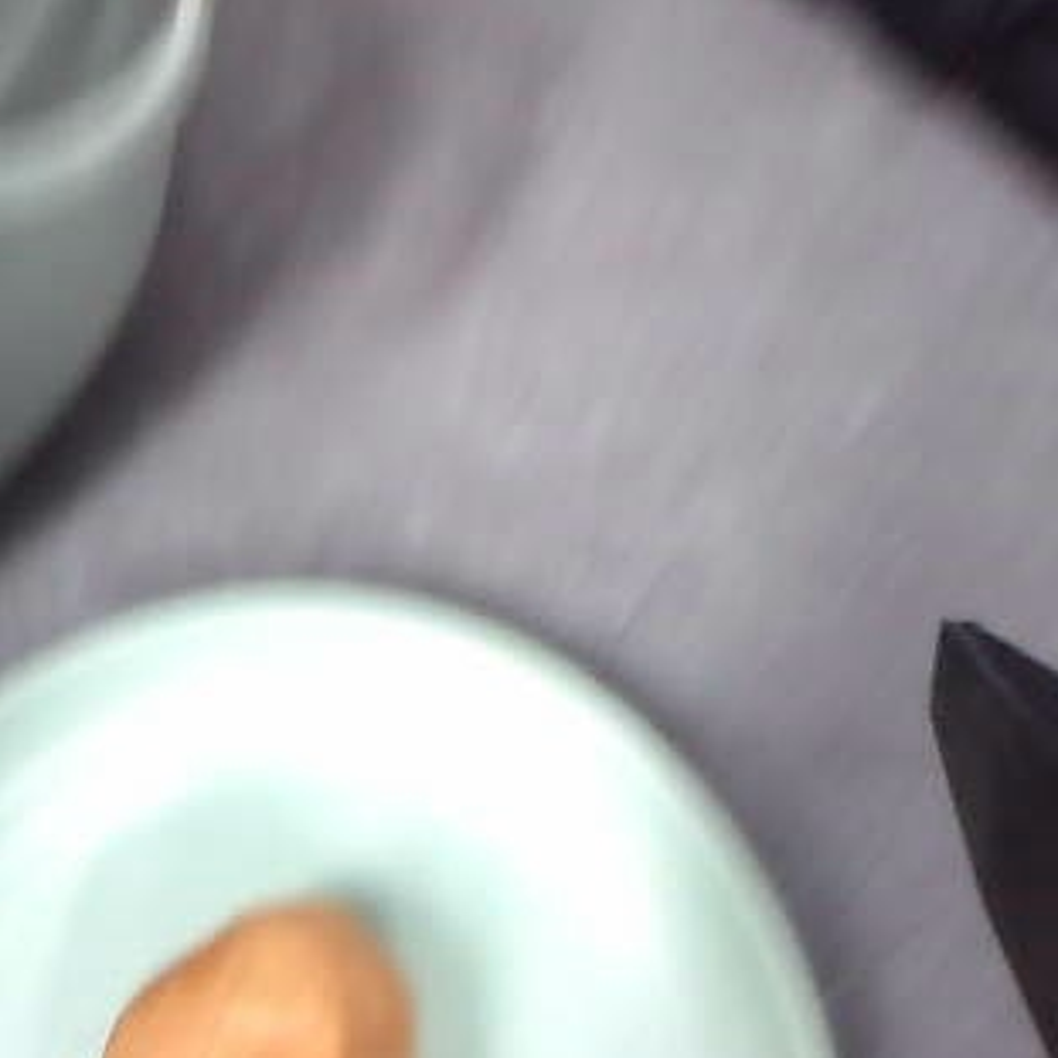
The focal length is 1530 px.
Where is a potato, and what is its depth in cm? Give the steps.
Position in the image: (270, 1025)
Endpoints: (120, 1017), (413, 1017)
Apparent size = 413 - 120 = 293 px
Real size ≈ 5.0 cm
Distance from the camera = focal length · real size / apparent size = 1530 · 5.0 / 293 = 26.1 cm
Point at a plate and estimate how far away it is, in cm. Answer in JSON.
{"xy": [311, 760], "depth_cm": 32.0}
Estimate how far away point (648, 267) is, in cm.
38.4
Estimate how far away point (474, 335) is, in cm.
37.7
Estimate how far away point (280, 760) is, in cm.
32.1
